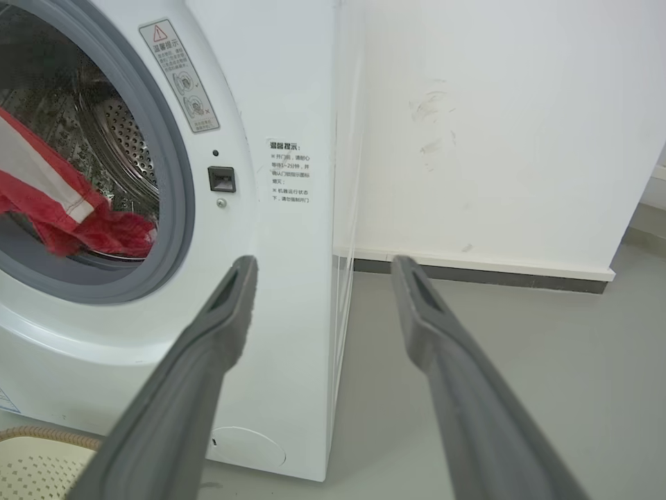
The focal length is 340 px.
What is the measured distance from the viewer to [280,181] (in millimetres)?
267

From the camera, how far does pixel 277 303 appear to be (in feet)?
1.091

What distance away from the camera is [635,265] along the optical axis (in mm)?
1062

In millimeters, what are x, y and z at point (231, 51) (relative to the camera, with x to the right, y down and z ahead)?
(-68, -133, 224)

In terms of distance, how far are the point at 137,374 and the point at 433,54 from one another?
0.799 meters

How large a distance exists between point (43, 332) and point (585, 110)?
106.1cm

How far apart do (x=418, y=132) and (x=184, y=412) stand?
0.843m

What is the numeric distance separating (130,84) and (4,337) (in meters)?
0.425

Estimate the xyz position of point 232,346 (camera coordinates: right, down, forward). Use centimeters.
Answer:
(-2.5, 2.4, 8.4)

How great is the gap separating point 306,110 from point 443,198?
709 mm

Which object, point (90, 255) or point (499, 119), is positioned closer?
point (90, 255)

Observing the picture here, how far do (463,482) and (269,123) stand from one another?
0.237 metres

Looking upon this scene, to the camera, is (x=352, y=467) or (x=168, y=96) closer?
(x=168, y=96)

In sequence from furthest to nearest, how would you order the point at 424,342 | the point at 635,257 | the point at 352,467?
the point at 635,257, the point at 352,467, the point at 424,342

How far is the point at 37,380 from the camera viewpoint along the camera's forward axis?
1.589ft

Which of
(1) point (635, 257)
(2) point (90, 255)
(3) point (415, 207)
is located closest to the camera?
(2) point (90, 255)

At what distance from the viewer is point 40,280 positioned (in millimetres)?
399

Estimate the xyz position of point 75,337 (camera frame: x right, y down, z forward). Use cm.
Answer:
(-34.7, 11.8, 44.0)

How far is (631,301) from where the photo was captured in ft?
3.020

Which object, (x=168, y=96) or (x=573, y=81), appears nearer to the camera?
(x=168, y=96)

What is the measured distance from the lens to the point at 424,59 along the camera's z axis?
0.733 metres

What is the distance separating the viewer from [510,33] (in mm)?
684

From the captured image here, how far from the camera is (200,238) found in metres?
0.332
